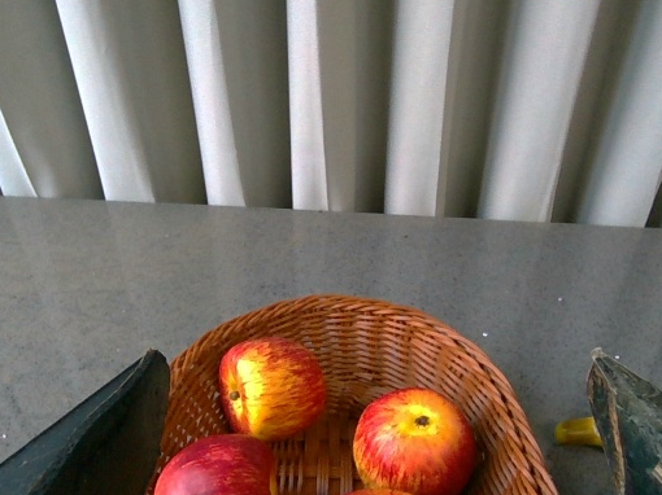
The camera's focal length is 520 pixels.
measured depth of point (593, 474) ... 35.0 cm
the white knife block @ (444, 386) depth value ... not in view
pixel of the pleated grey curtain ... (329, 74)
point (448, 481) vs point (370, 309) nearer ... point (448, 481)
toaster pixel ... not in frame
